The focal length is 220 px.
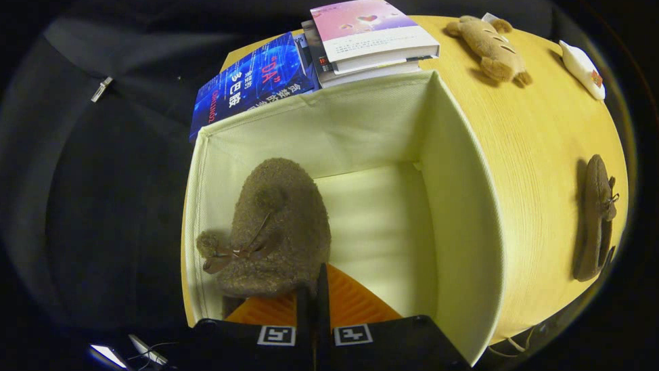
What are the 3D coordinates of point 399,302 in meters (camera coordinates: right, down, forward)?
(0.092, 0.173, 0.239)

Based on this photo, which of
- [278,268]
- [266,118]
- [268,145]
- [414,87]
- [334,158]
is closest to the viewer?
[278,268]

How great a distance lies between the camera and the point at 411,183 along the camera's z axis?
274 millimetres

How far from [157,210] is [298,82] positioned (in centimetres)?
68.9

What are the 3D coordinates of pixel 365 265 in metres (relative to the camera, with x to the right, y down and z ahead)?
(0.047, 0.118, 0.266)

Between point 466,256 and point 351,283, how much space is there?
0.323 feet

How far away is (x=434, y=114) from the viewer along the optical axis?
0.16 m

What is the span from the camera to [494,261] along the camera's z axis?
95 mm

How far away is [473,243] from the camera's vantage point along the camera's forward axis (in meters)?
0.13

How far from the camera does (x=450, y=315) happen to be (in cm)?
16.3

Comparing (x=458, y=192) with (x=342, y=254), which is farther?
(x=342, y=254)

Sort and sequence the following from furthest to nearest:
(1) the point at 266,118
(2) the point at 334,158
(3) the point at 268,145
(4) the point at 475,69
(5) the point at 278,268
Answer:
(4) the point at 475,69 > (2) the point at 334,158 > (3) the point at 268,145 > (1) the point at 266,118 > (5) the point at 278,268

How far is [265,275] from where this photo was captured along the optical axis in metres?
0.11

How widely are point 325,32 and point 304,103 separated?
0.776 feet

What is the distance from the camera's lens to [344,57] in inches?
9.64

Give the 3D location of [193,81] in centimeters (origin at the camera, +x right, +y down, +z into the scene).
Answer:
(-49.8, -44.2, 62.5)

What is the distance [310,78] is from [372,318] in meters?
0.33

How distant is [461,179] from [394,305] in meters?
0.21

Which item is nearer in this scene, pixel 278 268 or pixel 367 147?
pixel 278 268

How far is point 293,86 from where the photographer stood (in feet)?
0.96

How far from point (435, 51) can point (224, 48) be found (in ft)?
2.12

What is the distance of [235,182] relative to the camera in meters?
0.20

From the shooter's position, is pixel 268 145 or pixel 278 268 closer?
pixel 278 268
